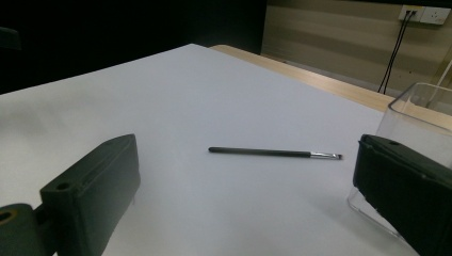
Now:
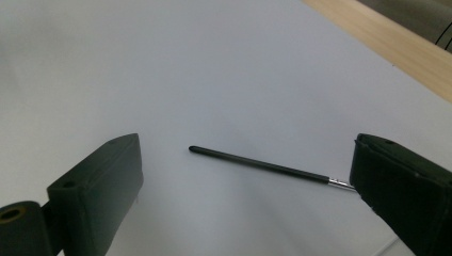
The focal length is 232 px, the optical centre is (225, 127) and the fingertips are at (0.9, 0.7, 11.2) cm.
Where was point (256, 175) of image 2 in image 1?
[260, 159]
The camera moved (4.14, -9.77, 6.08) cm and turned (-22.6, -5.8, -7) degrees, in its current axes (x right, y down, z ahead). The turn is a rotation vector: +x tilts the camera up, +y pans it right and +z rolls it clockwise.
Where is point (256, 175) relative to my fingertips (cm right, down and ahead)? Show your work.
Match in image 1: (260, 159)
Lens distortion: small
Corrected for the turn = (260, 159) rotated by (22.6, 5.8, 7) degrees = (287, 72)
Disparity in y = 72 - 175 = -103 px
Pixels from centre = 72 - 127 = -55 px
Depth = (focal length * move down - pixels from centre * move ahead) / disparity = (232 * (-9.77) - (-55) * 6.08) / (-103) = (-2266.64 - (-334.4)) / (-103) = -1932.24 / (-103) = 18.8 cm
Right of the camera = (x - centre x) * depth / focal length = (256 - 225) * 18.8 / 232 = 2.5 cm
Down from the camera = (y - centre y) * depth / focal length = (175 - 127) * 18.8 / 232 = 3.9 cm
Offset = (right, down, depth) - fingertips = (2.5, 3.9, 18.8) - (0.9, 0.7, 11.2) = (1.6, 3.2, 7.6) cm
Would closing now pinch that exact spot? no
